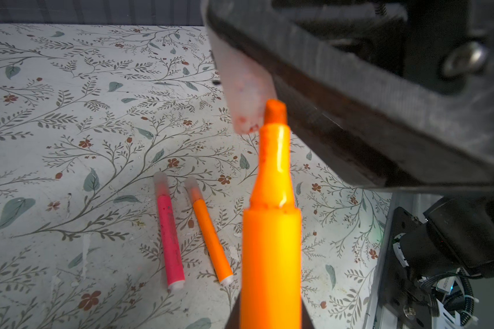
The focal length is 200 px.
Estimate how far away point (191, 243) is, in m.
0.224
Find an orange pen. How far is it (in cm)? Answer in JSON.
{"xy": [222, 266], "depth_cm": 20.9}
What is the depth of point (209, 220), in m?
0.235
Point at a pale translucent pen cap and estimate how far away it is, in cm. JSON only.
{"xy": [191, 183], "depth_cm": 26.4}
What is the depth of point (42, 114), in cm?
25.6
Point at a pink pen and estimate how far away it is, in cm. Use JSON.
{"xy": [171, 250], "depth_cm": 20.1}
